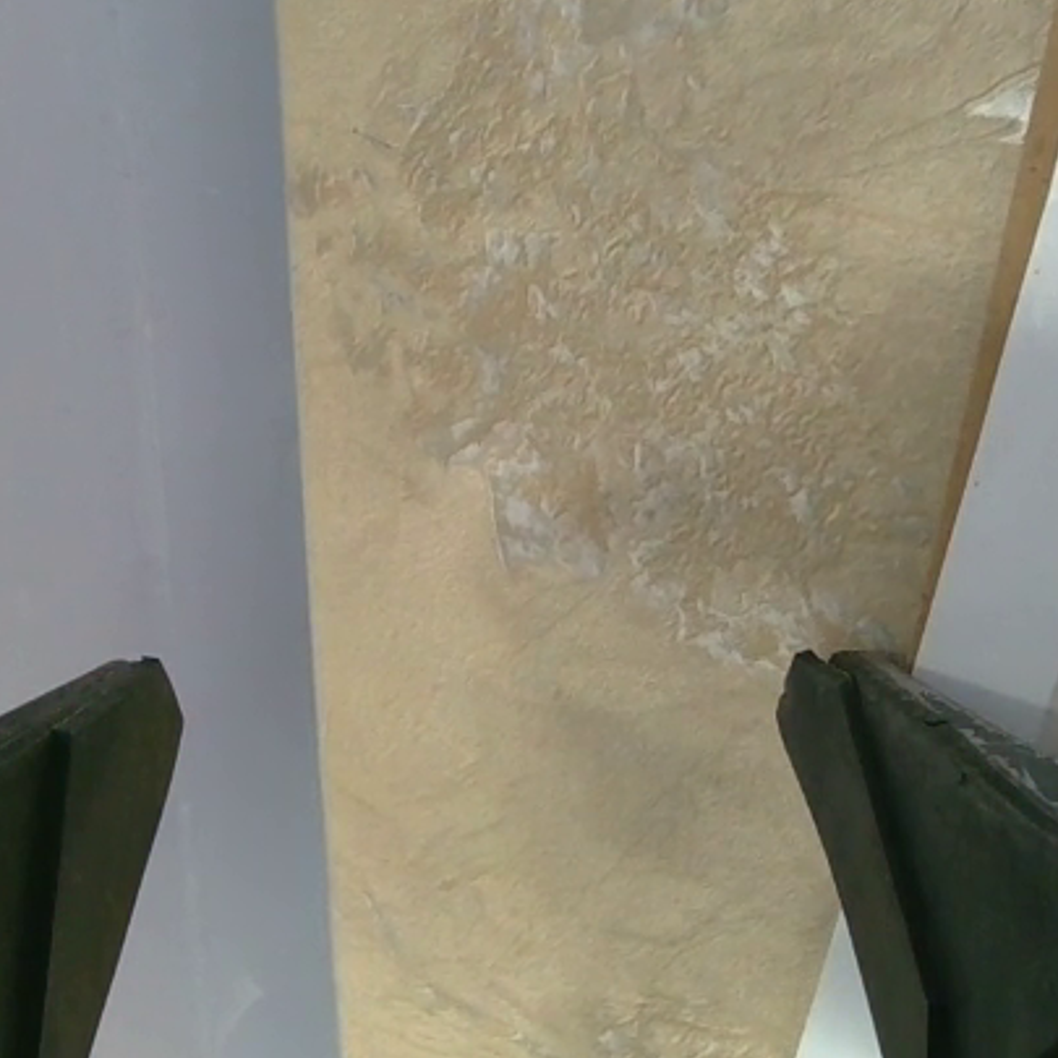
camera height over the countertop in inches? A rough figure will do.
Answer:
The camera is at 5 inches.
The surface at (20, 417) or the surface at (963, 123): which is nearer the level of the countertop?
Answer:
The surface at (963, 123) is lower.
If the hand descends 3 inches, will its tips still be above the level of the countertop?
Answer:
No
